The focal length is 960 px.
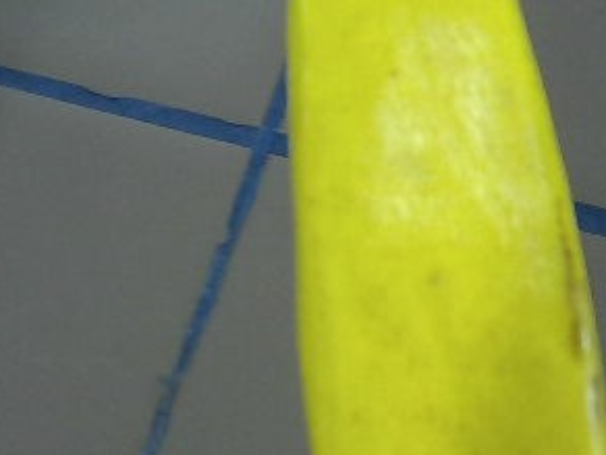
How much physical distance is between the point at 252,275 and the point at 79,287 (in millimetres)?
91

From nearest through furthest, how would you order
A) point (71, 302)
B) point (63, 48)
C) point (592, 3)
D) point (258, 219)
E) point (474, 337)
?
point (474, 337), point (592, 3), point (258, 219), point (71, 302), point (63, 48)

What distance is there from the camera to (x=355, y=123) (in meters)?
0.130

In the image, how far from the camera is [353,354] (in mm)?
126

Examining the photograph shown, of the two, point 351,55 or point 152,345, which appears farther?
point 152,345

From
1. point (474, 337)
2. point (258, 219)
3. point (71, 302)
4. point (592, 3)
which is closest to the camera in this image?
point (474, 337)

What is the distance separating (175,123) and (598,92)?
0.194 m

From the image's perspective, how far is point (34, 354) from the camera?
0.448 metres

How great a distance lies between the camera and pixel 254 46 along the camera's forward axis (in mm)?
435

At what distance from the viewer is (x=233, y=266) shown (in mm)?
408

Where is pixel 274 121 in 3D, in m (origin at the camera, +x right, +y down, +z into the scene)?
(-0.012, -0.046, 0.419)

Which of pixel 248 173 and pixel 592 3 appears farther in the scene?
pixel 248 173

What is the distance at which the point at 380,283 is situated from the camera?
0.409 ft

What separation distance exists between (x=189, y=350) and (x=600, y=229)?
0.177m

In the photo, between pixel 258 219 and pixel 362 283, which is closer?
pixel 362 283

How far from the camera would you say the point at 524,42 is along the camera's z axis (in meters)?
0.138

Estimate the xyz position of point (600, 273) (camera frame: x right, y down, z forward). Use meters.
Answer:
(0.105, 0.016, 0.331)

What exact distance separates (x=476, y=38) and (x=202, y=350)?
11.46 inches

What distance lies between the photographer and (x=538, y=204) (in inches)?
4.95

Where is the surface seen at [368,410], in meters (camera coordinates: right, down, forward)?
(0.008, 0.023, 0.124)

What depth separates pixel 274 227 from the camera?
40.4cm

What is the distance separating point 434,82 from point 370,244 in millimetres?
24

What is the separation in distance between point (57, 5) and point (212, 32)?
0.104 meters
